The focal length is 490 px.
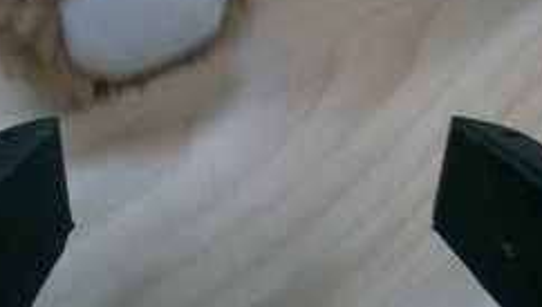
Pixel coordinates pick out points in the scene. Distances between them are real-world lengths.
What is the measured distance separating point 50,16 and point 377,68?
0.10m

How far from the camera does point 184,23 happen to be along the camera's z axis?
142 mm

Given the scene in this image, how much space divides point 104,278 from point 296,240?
5.3cm

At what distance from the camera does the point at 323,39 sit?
16.9 cm

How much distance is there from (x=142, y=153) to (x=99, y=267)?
35mm

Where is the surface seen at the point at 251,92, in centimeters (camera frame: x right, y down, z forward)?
(-0.6, -1.9, 15.4)

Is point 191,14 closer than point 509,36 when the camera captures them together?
Yes

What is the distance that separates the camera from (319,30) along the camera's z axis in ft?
0.56

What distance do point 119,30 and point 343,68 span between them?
0.241 ft

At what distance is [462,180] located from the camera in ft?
0.32

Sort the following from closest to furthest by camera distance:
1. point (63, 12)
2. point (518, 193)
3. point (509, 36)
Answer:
1. point (518, 193)
2. point (63, 12)
3. point (509, 36)

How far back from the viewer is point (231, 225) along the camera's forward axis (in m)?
0.13

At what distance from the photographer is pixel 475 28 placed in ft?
0.60

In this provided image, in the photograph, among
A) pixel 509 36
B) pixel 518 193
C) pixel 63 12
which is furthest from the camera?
pixel 509 36

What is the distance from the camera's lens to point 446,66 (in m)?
0.17

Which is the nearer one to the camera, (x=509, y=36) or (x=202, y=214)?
(x=202, y=214)

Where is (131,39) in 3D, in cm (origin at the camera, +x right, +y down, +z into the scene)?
(-4.0, -3.3, 13.6)

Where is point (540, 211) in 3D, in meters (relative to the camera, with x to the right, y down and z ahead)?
(0.042, 0.009, 0.079)

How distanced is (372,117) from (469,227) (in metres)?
0.07

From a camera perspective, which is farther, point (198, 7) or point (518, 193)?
point (198, 7)

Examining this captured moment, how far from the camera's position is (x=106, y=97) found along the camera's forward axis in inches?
5.76

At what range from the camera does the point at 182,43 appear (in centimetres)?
14.7

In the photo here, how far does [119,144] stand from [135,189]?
0.01 metres
